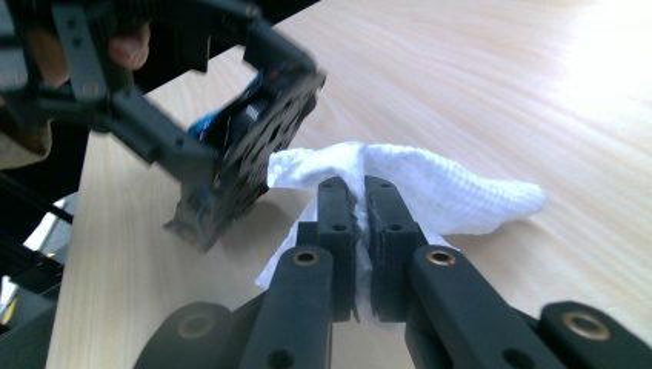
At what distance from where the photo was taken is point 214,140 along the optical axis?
131mm

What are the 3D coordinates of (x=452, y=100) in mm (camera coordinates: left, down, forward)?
(-99, -65, 260)

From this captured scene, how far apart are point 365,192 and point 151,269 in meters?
0.206

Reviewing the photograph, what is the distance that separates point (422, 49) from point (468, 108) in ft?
0.354

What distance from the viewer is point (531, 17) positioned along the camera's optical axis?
0.303m

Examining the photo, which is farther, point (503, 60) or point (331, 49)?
point (331, 49)

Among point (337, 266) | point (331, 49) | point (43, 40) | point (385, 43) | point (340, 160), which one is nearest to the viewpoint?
point (337, 266)

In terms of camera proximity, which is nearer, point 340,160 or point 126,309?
point 340,160

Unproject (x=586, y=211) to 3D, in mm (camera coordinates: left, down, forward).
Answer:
(-134, 14, 170)

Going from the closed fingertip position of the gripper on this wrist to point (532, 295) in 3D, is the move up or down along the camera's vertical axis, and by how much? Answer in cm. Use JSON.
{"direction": "down", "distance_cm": 4.5}

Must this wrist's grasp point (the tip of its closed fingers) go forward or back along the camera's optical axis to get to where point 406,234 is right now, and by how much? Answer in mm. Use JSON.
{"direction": "back", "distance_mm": 39}

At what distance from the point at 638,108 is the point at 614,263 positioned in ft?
0.373

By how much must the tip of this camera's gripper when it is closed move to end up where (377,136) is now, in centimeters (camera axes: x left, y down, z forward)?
(-3.1, -4.4, 14.7)

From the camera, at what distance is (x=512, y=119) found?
227mm

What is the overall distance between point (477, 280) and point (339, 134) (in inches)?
8.80

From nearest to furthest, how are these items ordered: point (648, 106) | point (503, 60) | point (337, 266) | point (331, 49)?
point (337, 266) < point (648, 106) < point (503, 60) < point (331, 49)

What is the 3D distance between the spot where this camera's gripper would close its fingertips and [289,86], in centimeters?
5.9

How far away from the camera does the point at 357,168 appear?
10.0 cm

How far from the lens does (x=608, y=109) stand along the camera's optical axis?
208 millimetres

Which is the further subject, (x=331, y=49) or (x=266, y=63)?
(x=331, y=49)

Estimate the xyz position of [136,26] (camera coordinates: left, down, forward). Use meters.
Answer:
(0.091, -0.076, 0.160)

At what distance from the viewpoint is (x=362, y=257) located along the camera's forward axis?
0.085 metres

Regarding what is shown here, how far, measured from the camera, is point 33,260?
3.947 ft

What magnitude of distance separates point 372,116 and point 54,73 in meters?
0.207

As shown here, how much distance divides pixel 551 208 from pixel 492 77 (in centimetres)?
13.1

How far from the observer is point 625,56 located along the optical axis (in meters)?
0.234

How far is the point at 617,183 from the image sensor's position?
174 mm
